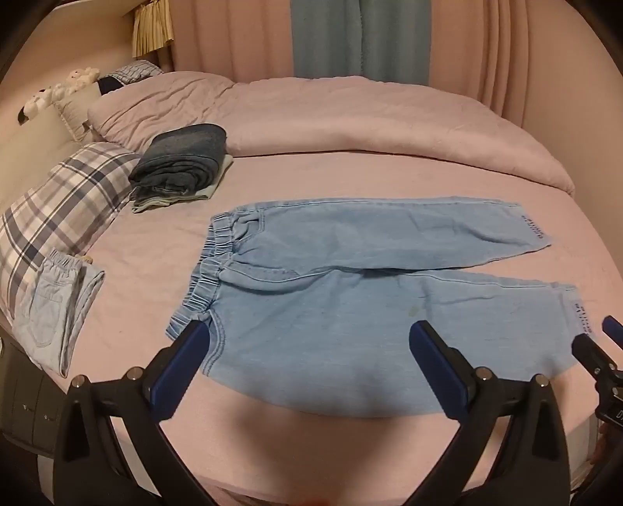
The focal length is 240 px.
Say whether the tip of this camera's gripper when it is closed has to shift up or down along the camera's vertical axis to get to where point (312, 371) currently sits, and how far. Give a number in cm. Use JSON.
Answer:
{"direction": "down", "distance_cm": 8.7}

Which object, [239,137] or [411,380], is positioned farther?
[239,137]

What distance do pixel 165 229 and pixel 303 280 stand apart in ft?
1.01

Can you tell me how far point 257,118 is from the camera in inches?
23.44

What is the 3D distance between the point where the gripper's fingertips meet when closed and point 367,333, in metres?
0.16

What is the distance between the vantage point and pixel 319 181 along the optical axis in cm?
47.3

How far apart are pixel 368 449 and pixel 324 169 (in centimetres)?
50.6

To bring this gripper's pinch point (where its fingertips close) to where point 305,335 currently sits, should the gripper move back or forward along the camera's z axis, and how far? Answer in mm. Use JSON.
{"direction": "forward", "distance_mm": 138}

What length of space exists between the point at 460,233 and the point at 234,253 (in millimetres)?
372

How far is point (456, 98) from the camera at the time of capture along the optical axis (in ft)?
2.65

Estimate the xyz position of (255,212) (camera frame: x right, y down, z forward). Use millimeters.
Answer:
(-92, -80, 412)

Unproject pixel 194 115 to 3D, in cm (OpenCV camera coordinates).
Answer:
(-39.0, -49.3, 65.6)

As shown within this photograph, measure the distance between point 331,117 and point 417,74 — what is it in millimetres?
856

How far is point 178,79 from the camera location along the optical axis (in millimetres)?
676

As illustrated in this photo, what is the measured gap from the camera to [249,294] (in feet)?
1.02

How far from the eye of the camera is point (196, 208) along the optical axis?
456 millimetres

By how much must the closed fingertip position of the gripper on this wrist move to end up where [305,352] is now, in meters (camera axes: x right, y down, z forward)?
(-0.003, 0.071, 0.123)

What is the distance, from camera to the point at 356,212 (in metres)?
0.39

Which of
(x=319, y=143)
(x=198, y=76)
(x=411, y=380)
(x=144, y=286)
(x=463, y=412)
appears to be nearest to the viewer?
(x=463, y=412)

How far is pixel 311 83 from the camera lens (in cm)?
84.5

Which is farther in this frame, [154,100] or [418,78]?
[418,78]

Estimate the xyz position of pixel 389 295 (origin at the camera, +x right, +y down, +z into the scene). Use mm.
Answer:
(105, 48, 292)

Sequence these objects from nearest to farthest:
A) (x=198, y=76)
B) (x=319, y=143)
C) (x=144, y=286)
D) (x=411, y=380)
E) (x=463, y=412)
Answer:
(x=463, y=412) → (x=411, y=380) → (x=144, y=286) → (x=319, y=143) → (x=198, y=76)

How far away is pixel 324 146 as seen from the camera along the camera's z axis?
0.54 meters

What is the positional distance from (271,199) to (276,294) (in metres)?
0.21

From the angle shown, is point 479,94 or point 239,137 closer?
point 239,137

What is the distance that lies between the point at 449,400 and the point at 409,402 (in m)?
0.18
